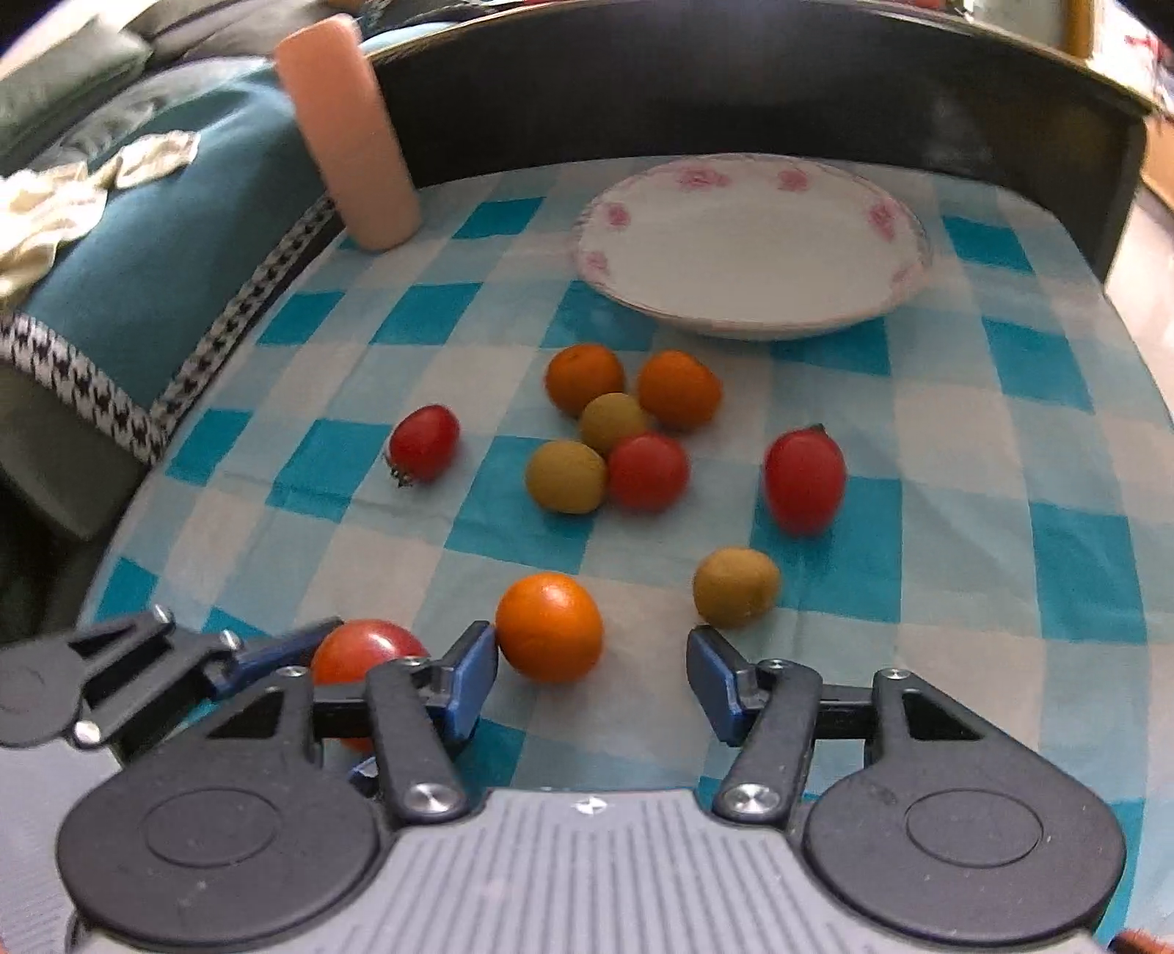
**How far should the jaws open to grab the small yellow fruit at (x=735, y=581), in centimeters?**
2.7

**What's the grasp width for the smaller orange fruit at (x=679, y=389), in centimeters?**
3.3

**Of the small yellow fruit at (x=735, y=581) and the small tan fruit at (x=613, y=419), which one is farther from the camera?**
small tan fruit

